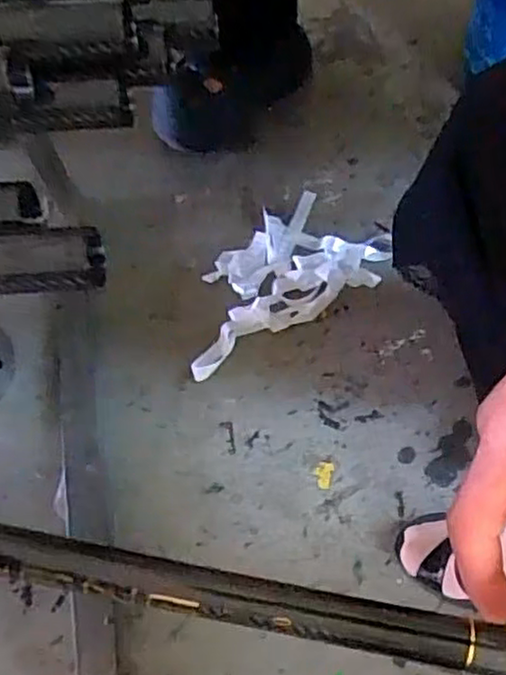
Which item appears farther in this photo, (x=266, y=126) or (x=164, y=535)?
(x=266, y=126)

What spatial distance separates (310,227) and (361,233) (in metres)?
0.064

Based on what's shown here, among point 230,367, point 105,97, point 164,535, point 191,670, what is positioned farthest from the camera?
point 230,367

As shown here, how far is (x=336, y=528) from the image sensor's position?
0.703 metres

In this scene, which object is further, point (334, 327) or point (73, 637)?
point (334, 327)

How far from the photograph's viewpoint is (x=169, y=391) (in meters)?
0.794

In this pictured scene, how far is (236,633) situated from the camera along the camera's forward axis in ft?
2.193

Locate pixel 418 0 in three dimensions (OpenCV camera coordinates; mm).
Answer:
(247, -485, 1034)

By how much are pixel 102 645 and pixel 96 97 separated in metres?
0.569

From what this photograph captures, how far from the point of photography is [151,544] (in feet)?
2.337

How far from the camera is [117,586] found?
0.217 metres

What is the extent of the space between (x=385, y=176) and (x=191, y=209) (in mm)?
257

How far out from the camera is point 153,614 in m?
0.679

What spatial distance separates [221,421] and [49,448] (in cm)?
18.6

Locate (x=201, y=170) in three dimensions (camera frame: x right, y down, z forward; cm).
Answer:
(-6.0, -20.7, 90.5)

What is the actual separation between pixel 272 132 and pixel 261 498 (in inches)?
18.97

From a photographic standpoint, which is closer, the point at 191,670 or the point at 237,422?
the point at 191,670

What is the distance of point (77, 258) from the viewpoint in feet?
0.764

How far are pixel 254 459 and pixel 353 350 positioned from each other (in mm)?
176

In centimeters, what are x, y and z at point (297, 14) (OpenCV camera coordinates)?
(6.8, -44.4, 100.8)

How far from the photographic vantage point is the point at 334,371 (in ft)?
2.592

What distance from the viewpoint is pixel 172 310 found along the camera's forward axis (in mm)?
840

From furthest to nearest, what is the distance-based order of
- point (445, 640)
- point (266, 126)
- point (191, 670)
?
point (266, 126), point (191, 670), point (445, 640)
